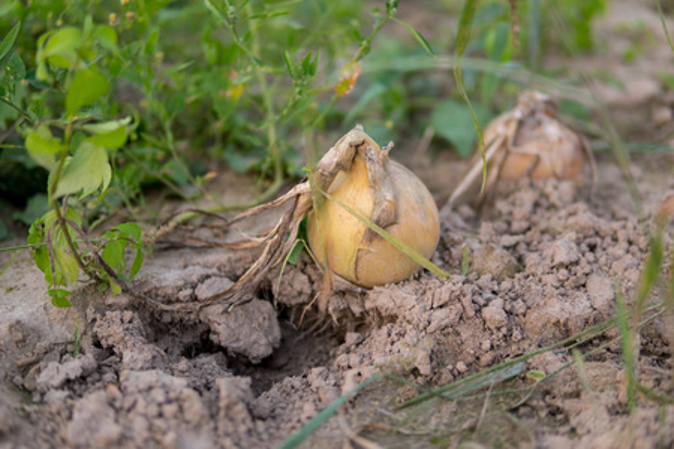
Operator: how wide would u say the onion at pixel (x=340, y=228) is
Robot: To grasp the onion at pixel (x=340, y=228), the gripper must open about 9.0 cm.
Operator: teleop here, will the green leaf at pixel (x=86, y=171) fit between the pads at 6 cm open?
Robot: Yes.
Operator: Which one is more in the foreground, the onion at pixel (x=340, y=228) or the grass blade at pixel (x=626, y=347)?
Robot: Measured from the camera, the closer of the onion at pixel (x=340, y=228) and the grass blade at pixel (x=626, y=347) is the grass blade.
